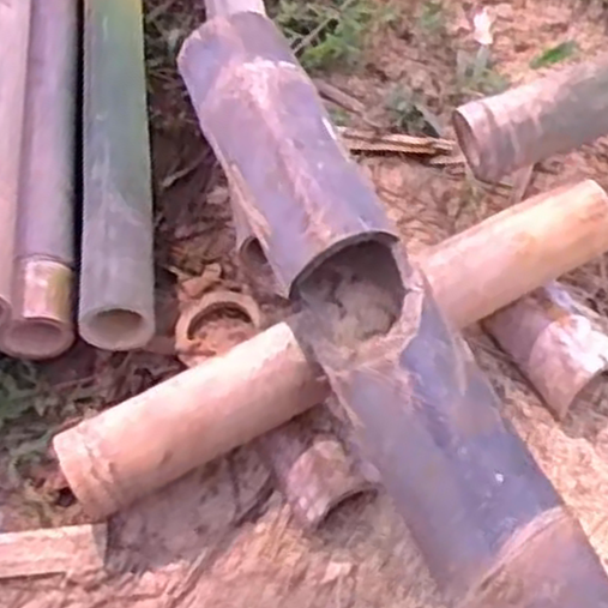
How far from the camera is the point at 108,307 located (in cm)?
81.2

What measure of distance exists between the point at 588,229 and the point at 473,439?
25.6cm

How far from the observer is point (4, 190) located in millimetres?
879

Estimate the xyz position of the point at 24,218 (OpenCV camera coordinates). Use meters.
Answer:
(-0.247, -0.078, 0.885)

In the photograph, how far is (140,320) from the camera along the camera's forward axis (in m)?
0.837

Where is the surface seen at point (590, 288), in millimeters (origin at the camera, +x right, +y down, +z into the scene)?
(272, -15, 886)

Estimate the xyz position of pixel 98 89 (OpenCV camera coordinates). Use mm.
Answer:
(-206, -219, 986)

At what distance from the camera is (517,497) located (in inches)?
24.02

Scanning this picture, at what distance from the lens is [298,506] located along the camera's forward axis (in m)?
0.783

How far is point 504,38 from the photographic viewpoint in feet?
3.674

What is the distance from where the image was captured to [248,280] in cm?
94.6

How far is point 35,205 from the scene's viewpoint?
0.902 m

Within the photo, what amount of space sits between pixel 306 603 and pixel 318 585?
0.016 meters

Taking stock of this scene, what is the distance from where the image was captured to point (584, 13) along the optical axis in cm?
112.6

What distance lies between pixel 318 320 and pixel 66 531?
26.4 centimetres

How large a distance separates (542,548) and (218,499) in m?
0.307
